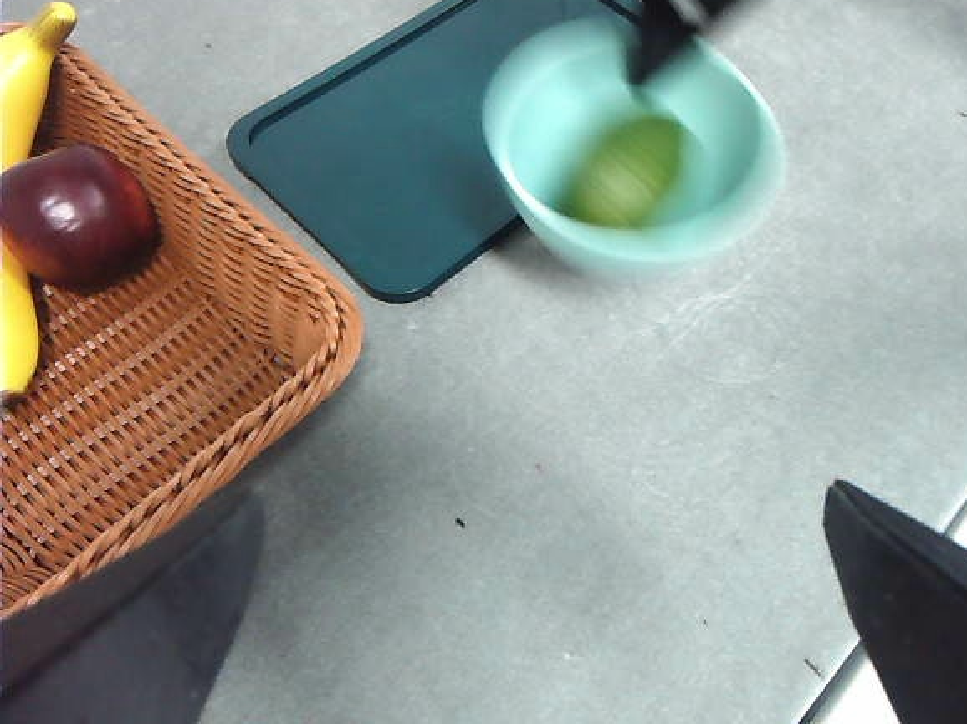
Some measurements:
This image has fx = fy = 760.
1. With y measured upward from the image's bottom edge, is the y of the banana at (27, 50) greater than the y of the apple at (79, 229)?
yes
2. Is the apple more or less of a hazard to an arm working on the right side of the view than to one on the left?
less
